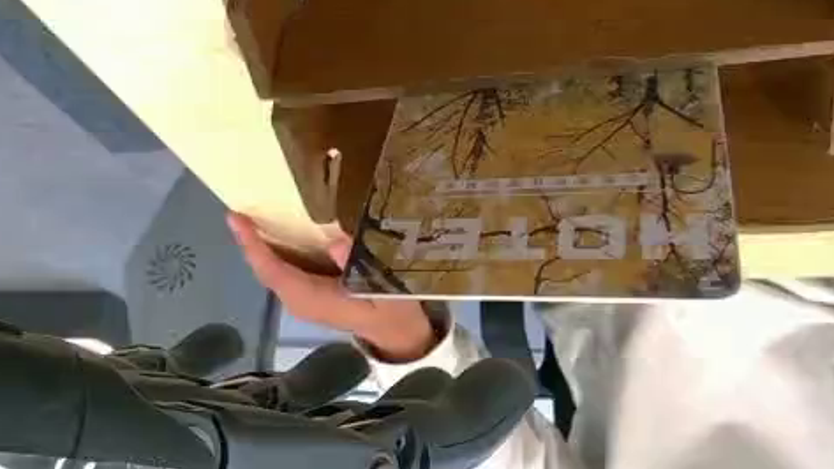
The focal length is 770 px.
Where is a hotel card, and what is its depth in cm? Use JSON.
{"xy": [547, 178], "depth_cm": 11.7}
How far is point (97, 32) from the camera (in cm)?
33.7
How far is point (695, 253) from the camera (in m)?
0.099
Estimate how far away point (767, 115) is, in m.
0.141
